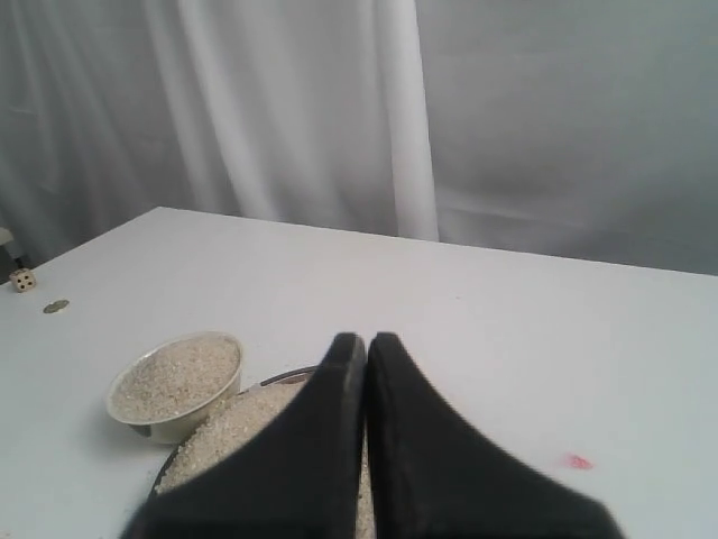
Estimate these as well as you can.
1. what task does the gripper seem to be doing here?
Tabletop object manipulation, maybe pick and place.
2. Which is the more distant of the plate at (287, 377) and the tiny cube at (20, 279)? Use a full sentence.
Of the plate at (287, 377) and the tiny cube at (20, 279), the one farther from the camera is the tiny cube.
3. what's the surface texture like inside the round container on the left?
It has a grainy, speckled tan texture.
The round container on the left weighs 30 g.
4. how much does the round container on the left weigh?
It weighs 30 g.
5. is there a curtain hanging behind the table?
Yes, there is.
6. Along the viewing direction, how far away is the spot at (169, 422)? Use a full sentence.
Looking through the camera, the spot at (169, 422) is about 47.0 centimeters away.
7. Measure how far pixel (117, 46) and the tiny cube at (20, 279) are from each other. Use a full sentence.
Taking depth into account, pixel (117, 46) and the tiny cube at (20, 279) are 47.6 centimeters apart.
